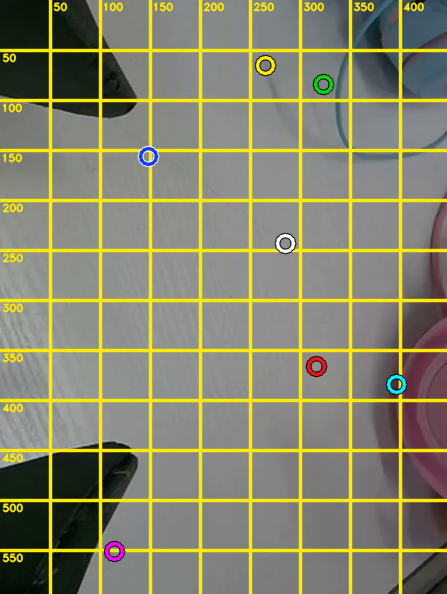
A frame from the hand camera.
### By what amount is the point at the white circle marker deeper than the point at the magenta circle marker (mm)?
Roughly 41 millimetres

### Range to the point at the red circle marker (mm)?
Roughly 262 millimetres

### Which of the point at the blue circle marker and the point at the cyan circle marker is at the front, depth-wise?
The point at the blue circle marker

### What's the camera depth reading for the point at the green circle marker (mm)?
Roughly 263 millimetres

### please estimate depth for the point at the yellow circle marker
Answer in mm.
Roughly 246 millimetres

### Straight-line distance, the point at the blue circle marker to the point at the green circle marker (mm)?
Roughly 102 millimetres

